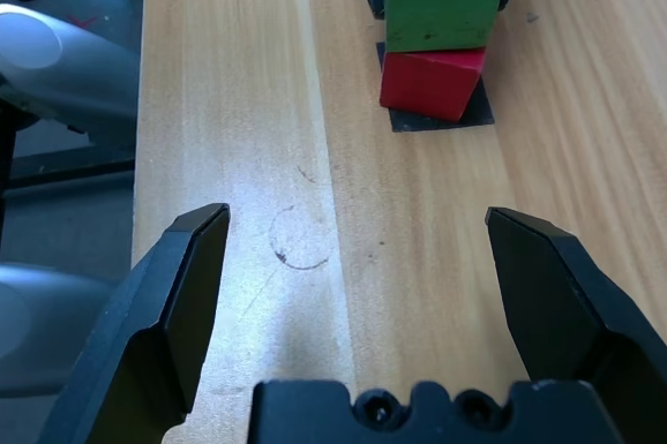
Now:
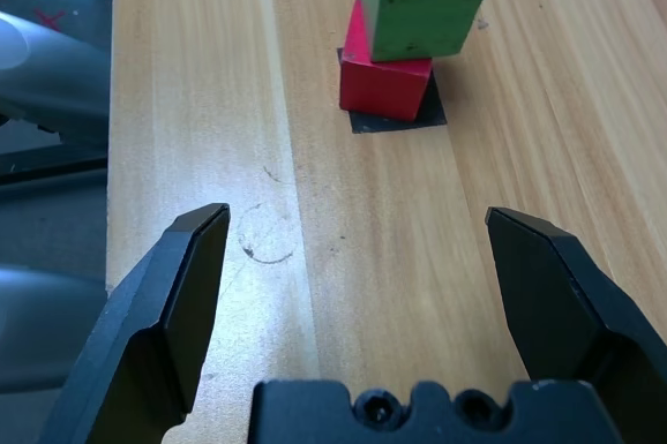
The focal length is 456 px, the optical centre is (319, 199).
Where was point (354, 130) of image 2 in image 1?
[395, 129]
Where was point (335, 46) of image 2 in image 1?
[374, 40]
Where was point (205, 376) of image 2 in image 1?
[233, 389]
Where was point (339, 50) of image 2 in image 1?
[379, 44]
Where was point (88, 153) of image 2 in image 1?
[116, 155]
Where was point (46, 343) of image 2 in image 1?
[69, 345]
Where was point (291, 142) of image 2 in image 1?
[327, 141]
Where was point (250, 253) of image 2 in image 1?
[283, 258]
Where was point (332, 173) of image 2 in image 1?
[371, 174]
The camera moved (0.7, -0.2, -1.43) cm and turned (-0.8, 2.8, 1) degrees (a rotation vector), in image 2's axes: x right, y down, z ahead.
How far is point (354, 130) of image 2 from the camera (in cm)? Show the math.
In image 1: (395, 129)
Lens distortion: small
With the camera's turn undone = (395, 129) rotated by (0.8, -2.8, -1) degrees = (371, 122)
Shift in x = 371 − 354 = 17 px
Pixels from centre = 371 − 319 = 52 px
Depth = (focal length × move right − pixels from centre × move ahead) / shift = (456 × 0.7 − 52 × (-1.43)) / 17 = (319.2 − (-74.36)) / 17 = 393.56 / 17 = 23.2 cm
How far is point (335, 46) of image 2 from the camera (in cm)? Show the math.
In image 1: (374, 40)
Lens distortion: small
With the camera's turn undone = (374, 40) rotated by (0.8, -2.8, -1) degrees = (349, 33)
Shift in x = 349 − 335 = 14 px
Pixels from centre = 349 − 319 = 30 px
Depth = (focal length × move right − pixels from centre × move ahead) / shift = (456 × 0.7 − 30 × (-1.43)) / 14 = (319.2 − (-42.9)) / 14 = 362.1 / 14 = 25.9 cm
